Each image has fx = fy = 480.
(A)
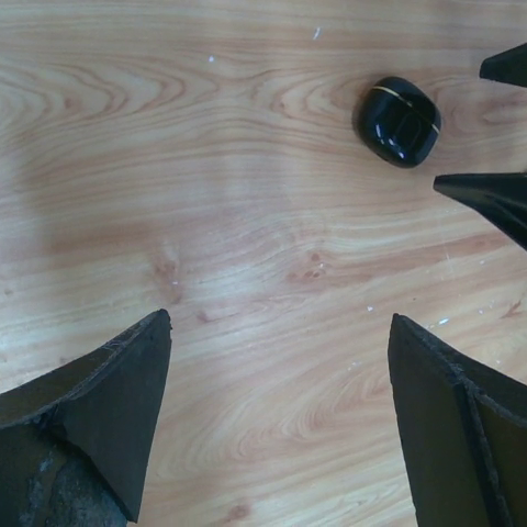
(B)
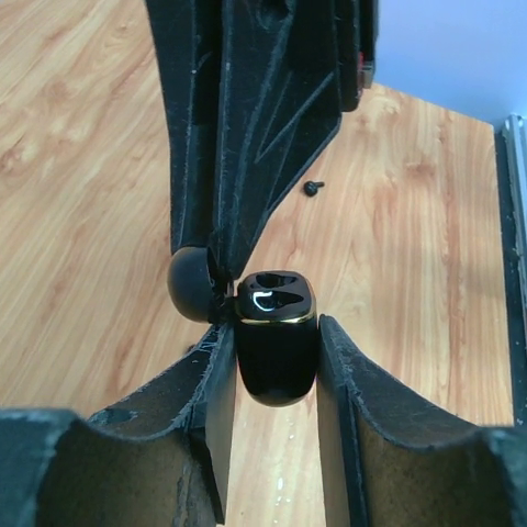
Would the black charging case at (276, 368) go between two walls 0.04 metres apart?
Yes
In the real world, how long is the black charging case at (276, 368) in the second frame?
Around 0.038 metres
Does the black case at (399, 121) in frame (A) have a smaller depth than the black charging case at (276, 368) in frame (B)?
No
